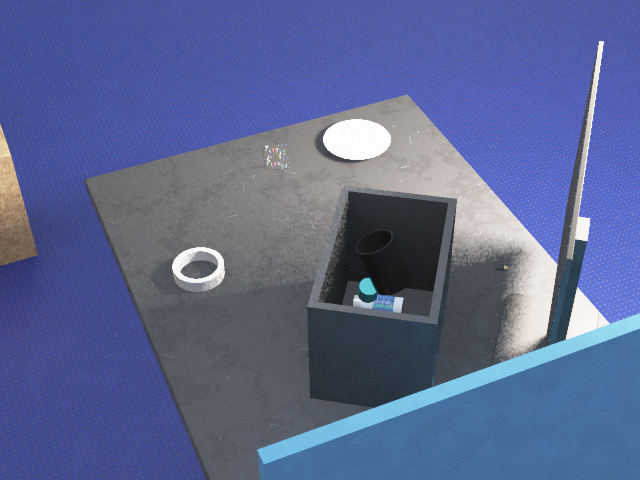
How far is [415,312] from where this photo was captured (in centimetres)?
185.5

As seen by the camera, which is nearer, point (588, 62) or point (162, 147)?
point (162, 147)

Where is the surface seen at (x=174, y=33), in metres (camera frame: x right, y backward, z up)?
(-0.567, -3.978, 0.804)

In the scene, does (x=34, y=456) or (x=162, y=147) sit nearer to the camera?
(x=34, y=456)

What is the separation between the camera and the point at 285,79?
146.77 inches

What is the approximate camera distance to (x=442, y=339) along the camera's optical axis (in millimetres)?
1809

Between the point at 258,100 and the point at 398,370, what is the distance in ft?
7.068

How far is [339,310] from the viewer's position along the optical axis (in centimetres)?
156.1

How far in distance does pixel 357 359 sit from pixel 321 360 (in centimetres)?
6.1

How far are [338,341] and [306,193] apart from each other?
572 mm

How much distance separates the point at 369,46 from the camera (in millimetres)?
3888

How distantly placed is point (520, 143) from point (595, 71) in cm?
182.4

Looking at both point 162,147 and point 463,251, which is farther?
point 162,147

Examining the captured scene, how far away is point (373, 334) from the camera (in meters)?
1.579

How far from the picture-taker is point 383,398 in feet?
5.503

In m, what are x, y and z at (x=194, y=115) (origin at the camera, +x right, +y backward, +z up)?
(-0.438, -3.568, 0.435)

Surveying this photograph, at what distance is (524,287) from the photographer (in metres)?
1.903

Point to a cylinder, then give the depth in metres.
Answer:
[367,291], 1.792 metres
